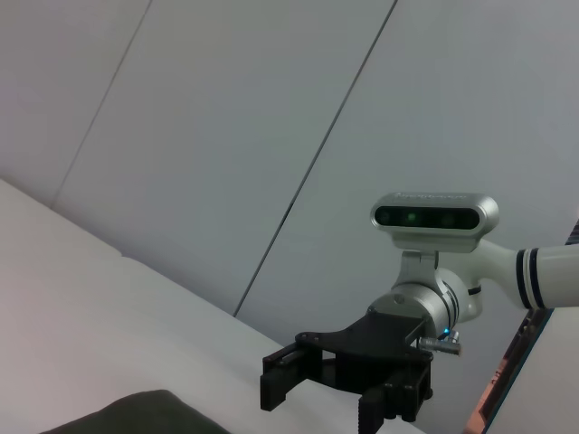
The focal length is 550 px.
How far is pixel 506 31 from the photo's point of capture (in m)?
0.862

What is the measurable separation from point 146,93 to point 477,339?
2.254 ft

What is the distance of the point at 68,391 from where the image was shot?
1.435 ft

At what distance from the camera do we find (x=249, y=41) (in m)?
0.946

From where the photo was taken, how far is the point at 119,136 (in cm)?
98.6

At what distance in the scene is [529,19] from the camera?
85.6 cm

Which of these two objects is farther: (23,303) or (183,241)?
(183,241)

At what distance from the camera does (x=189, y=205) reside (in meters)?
0.956

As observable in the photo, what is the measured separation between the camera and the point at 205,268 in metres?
0.945

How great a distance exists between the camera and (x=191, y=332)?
0.713m

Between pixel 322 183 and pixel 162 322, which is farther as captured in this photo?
pixel 322 183

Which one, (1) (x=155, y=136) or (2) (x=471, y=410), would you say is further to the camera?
(1) (x=155, y=136)

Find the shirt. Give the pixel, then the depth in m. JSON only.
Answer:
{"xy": [137, 413], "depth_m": 0.399}

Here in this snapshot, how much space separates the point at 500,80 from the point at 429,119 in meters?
0.121

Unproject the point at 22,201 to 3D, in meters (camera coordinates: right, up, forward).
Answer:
(-0.435, 0.032, 0.926)

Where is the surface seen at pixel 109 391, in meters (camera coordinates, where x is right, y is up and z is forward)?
(-0.147, -0.144, 0.469)

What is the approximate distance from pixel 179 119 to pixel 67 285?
403 mm

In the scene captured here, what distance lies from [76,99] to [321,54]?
17.67 inches
